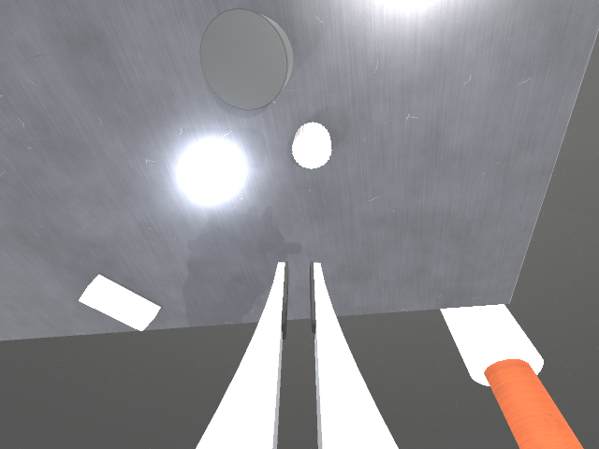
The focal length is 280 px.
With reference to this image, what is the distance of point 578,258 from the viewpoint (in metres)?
1.22

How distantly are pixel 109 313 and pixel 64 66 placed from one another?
0.916 ft

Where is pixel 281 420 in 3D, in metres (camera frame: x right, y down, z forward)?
(-0.145, 1.561, 2.231)

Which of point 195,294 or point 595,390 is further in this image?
point 595,390

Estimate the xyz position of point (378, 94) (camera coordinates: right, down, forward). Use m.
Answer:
(0.062, -0.102, 0.219)

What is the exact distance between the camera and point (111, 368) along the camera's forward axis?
76.05 inches

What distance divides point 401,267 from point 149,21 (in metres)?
0.32

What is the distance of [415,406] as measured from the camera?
6.537 feet

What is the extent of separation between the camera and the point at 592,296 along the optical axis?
1329 mm

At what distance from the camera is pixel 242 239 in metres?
0.30

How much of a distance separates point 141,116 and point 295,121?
0.13 meters

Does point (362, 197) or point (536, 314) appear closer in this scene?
point (362, 197)

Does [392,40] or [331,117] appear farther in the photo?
[331,117]

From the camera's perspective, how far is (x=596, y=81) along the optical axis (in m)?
0.85

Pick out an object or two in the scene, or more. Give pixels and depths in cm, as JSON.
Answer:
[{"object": "block", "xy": [119, 303], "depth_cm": 34.4}, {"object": "cylinder", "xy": [245, 58], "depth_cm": 17.1}, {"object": "cap", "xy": [312, 145], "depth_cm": 22.0}]

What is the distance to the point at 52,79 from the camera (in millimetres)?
227

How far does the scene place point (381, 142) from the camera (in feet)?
0.79

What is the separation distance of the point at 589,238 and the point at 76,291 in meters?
1.68
